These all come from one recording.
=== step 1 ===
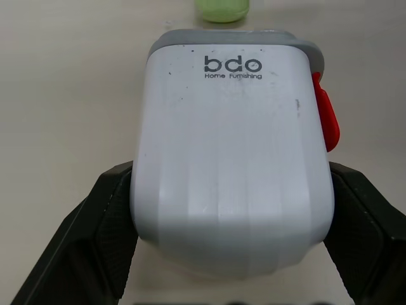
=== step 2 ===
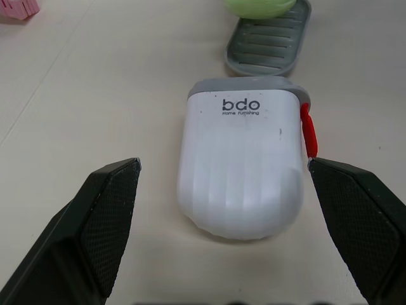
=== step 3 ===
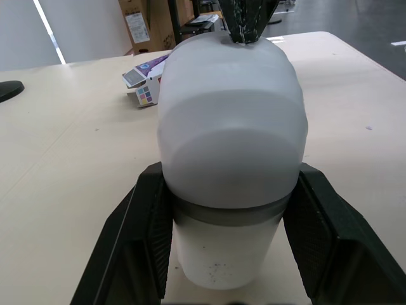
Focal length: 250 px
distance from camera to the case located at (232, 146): 0.061 m
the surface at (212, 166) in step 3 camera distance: 0.063 m
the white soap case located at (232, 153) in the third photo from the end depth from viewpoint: 0.072 m
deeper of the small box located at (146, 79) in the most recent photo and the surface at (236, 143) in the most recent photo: the small box located at (146, 79) in the most recent photo
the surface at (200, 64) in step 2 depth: 0.199 m
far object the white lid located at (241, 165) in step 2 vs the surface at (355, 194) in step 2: the white lid located at (241, 165) in step 2
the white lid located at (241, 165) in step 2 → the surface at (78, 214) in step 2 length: 0.074 m
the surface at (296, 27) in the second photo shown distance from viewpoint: 0.191 m
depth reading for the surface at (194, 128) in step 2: 0.130 m
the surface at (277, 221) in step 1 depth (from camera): 0.064 m
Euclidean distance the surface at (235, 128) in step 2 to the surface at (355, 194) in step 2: 0.065 m
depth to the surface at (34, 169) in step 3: 0.240 m
